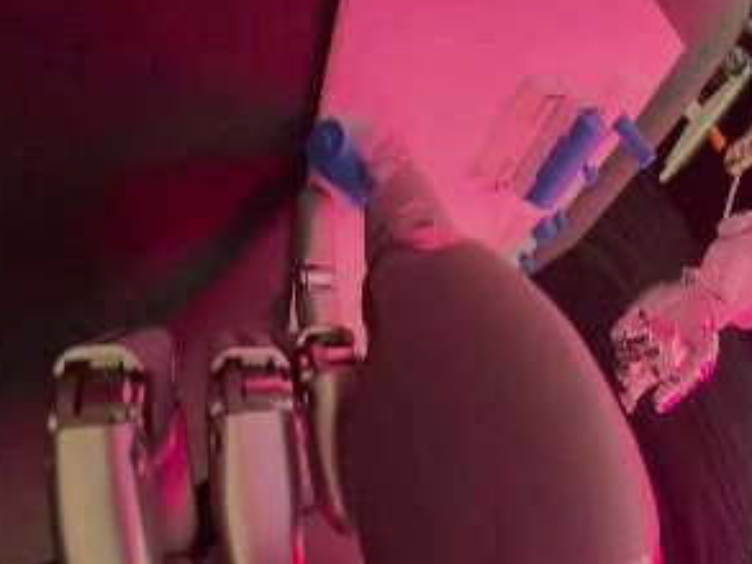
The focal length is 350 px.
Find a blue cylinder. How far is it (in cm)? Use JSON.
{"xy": [586, 132], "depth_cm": 17.0}
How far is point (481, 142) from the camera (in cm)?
17.4
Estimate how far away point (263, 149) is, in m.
0.104
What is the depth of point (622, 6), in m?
0.145
